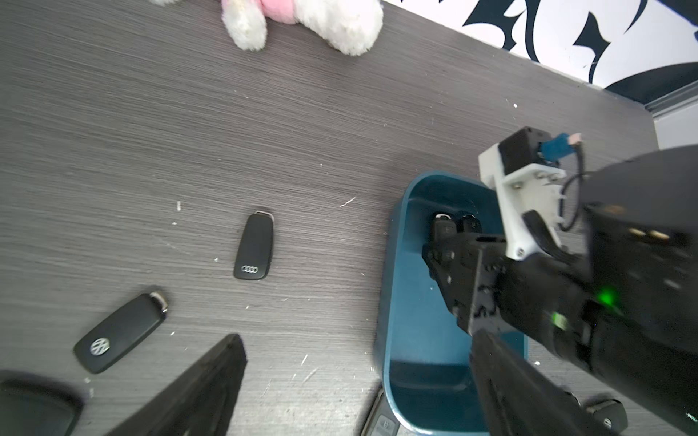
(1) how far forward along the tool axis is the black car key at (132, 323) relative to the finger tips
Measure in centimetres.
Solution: 9.2 centimetres
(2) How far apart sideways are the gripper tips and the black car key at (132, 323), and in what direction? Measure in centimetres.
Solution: left 20.1 centimetres
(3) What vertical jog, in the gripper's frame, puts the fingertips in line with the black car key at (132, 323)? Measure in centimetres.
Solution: down 9.7 centimetres
